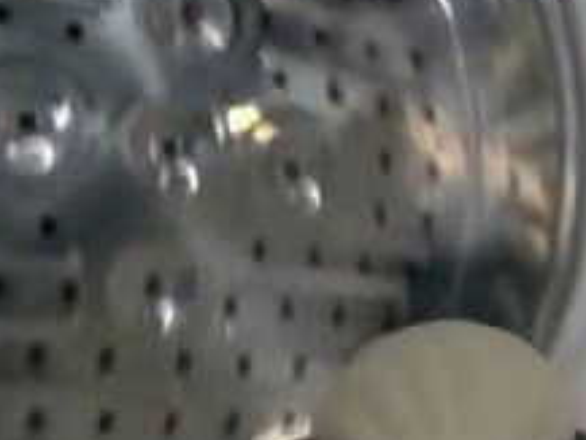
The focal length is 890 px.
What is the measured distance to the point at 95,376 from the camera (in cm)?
33.8

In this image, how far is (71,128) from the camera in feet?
1.100

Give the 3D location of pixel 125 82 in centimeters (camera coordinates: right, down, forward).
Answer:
(-6.1, -5.1, 34.3)

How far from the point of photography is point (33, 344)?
0.329 m

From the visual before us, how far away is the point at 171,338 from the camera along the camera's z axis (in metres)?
0.351

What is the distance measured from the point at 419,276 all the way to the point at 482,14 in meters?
0.116

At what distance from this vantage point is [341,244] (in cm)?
37.8

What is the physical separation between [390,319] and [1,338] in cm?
15.6

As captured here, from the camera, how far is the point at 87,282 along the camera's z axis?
0.338 metres

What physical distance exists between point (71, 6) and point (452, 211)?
0.175 metres

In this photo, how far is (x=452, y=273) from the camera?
39.1 centimetres

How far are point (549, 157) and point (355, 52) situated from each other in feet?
0.309

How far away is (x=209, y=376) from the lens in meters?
0.356

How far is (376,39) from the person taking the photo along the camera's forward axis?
0.388 metres

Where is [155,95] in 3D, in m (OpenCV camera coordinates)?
(-0.050, -0.047, 0.348)

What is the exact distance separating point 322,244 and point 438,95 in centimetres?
8.5

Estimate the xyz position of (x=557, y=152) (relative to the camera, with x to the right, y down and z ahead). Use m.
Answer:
(0.108, -0.028, 0.353)

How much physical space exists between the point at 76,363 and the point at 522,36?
0.215 metres
